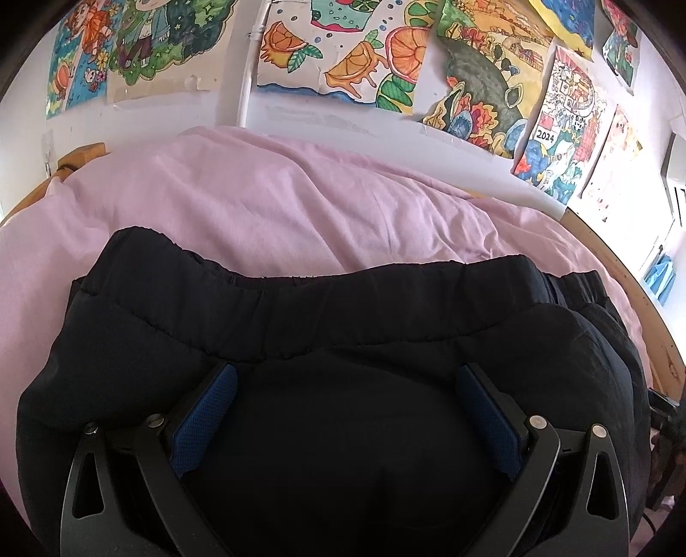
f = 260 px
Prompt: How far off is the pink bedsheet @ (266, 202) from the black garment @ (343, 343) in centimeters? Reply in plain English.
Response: My estimate is 14.4 centimetres.

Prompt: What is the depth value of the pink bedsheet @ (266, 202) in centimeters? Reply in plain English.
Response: Looks like 20.4 centimetres.

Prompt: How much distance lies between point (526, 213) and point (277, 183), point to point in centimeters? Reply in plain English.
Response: roughly 45.0 centimetres

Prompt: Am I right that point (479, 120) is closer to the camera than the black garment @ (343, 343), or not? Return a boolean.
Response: False

